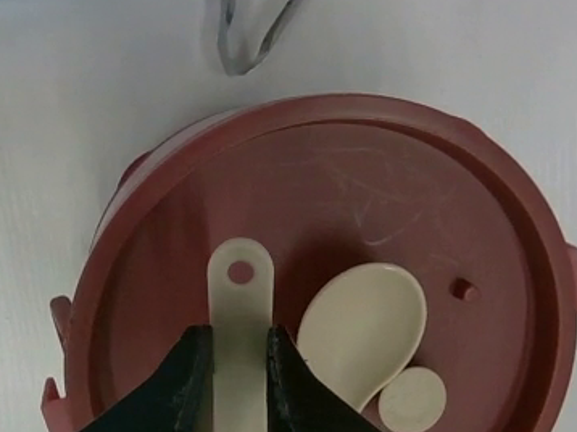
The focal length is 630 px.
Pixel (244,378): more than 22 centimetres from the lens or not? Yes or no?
no
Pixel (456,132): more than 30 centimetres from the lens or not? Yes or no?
no
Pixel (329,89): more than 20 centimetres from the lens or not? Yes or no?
yes
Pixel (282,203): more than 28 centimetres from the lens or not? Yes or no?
no
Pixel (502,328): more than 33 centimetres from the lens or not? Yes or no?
no
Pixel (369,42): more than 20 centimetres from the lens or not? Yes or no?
yes
